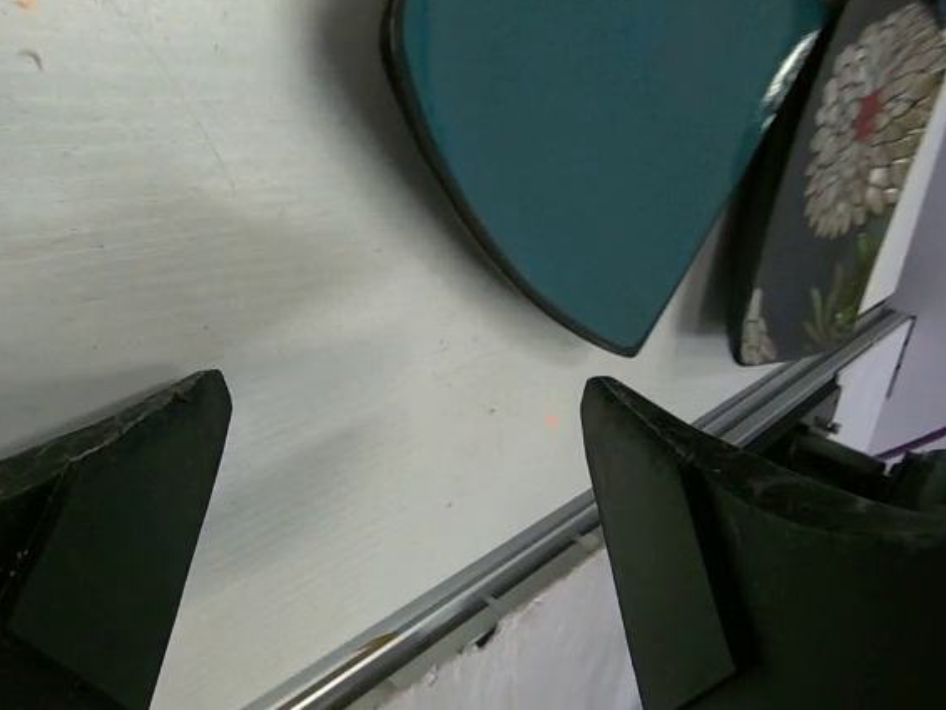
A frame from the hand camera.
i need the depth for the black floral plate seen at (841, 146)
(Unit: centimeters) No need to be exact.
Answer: About 36 cm
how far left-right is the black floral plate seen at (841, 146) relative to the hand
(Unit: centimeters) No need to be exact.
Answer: Right 23 cm
